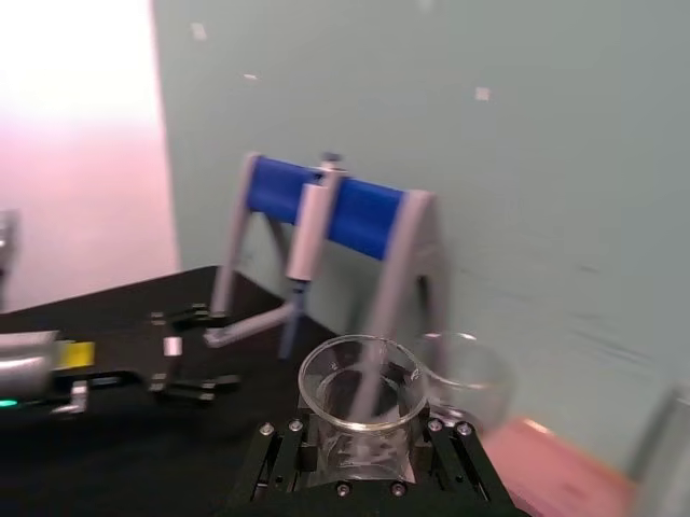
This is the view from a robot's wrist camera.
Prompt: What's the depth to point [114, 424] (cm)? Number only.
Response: 46.2

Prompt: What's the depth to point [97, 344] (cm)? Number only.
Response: 37.1

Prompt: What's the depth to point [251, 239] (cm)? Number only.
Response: 81.2

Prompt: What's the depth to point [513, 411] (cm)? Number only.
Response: 45.7

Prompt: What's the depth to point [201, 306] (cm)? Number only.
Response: 43.4

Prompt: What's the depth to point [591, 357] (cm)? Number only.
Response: 38.6

